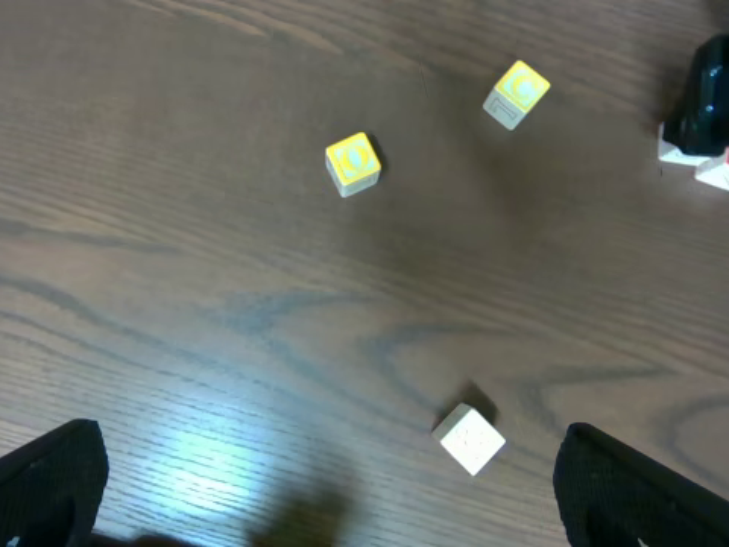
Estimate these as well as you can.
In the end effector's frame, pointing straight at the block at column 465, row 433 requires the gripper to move down.
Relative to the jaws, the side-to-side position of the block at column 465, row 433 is 8.8 cm right.
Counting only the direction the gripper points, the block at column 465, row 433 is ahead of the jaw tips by 16.4 cm.
